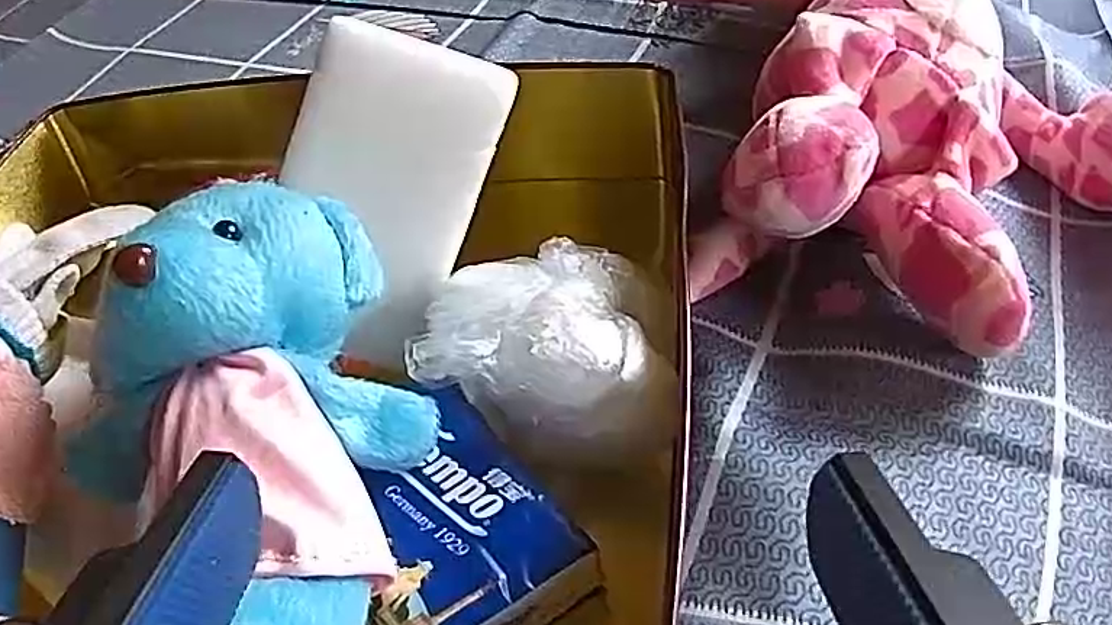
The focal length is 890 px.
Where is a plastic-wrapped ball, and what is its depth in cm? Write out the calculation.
Position in the image: (553, 351)
Opposite edges: (408, 352), (653, 352)
Size in pixels = 653 - 408 = 245 px
Physical size ≈ 6.4 cm
Depth = focal length × physical size / size in pixels = 890 × 6.4 / 245 = 23.2 cm
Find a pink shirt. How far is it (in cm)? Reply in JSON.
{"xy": [248, 369], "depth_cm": 19.5}
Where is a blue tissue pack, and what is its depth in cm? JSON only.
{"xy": [480, 540], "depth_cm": 20.1}
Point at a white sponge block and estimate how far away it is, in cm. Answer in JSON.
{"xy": [400, 177], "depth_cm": 24.9}
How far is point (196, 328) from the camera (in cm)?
18.9
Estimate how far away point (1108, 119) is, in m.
0.303
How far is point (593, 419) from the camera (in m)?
0.218
